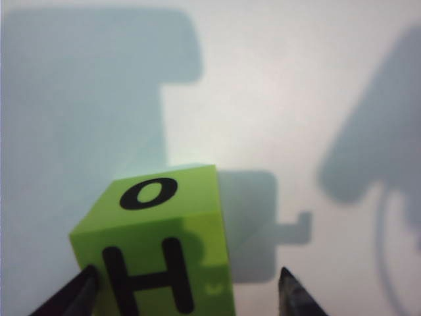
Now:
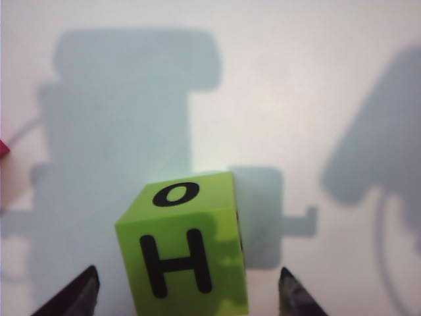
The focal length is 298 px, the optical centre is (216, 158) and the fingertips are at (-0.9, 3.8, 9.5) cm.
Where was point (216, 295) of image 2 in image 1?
out of view
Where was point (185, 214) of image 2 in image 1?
[159, 219]
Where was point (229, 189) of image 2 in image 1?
[214, 188]
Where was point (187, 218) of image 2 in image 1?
[162, 225]
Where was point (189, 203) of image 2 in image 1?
[165, 204]
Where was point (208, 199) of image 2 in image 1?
[188, 199]
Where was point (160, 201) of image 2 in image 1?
[128, 202]
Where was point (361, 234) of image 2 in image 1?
[358, 235]
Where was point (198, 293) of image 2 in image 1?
out of view
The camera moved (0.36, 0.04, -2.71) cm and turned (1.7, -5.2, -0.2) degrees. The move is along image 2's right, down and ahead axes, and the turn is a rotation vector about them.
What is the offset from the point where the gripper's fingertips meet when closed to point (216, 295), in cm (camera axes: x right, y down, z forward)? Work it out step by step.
In image 1: out of view, so can't triangulate
Depth ~ 12.5 cm
Right of the camera = (x - centre x) * depth / focal length = (216 - 216) * 12.5 / 298 = 0.0 cm
Down from the camera = (y - centre y) * depth / focal length = (295 - 158) * 12.5 / 298 = 5.7 cm
Offset = (right, down, depth) - fingertips = (0.0, 5.7, 12.5) - (-0.9, 3.8, 9.5) = (0.9, 1.9, 3.0) cm
Would closing now pinch that exact spot? no
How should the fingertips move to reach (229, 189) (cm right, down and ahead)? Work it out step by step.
In image 1: (214, 188)
Lens distortion: small
With the camera's turn undone = (214, 188) rotated by (-1.7, 5.2, 0.2) degrees = (241, 197)
Disparity in x = 241 - 229 = 12 px
Pixels from centre = 241 - 216 = 25 px
Depth = (focal length * move right - pixels from centre * move ahead) / disparity = (298 * 0.36 - 25 * (-2.71)) / 12 = (107.28 - (-67.75)) / 12 = 175.03 / 12 = 14.6 cm
Right of the camera = (x - centre x) * depth / focal length = (229 - 216) * 14.6 / 298 = 0.6 cm
Down from the camera = (y - centre y) * depth / focal length = (189 - 158) * 14.6 / 298 = 1.5 cm
Offset = (right, down, depth) - fingertips = (0.6, 1.5, 14.6) - (-0.9, 3.8, 9.5) = (1.5, -2.3, 5.1) cm
Would closing now pinch that exact spot? no
